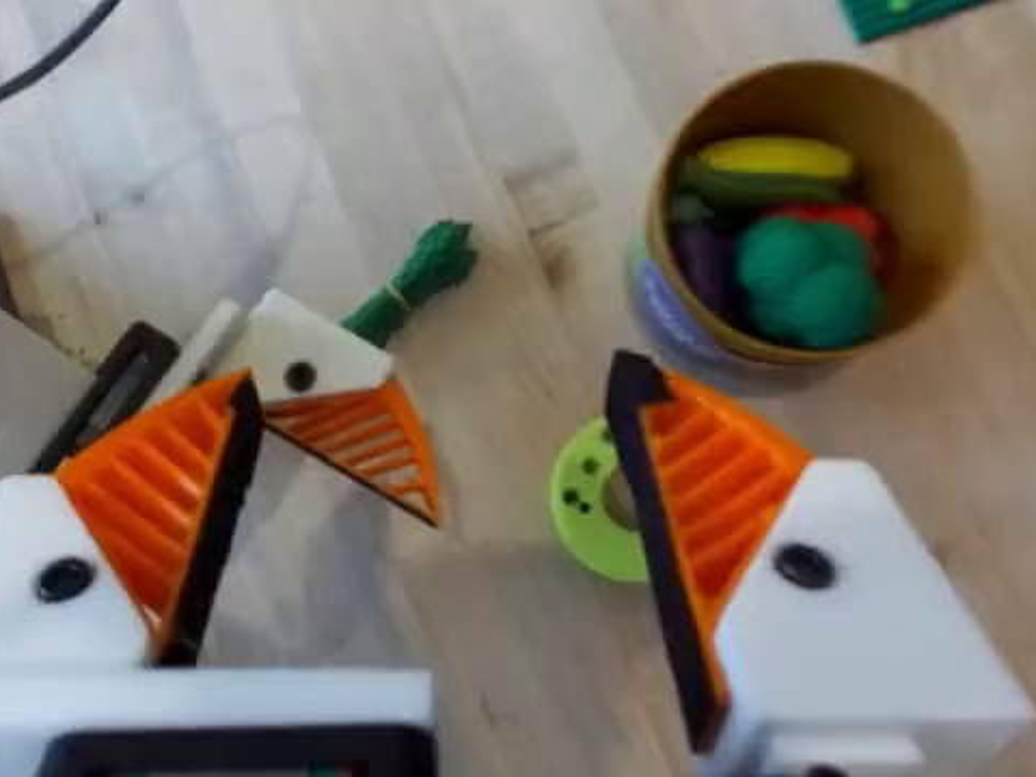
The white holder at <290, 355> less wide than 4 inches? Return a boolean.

true

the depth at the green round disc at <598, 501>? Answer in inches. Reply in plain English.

15.9 inches or so.

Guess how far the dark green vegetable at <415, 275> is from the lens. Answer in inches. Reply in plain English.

It's 16.8 inches away.

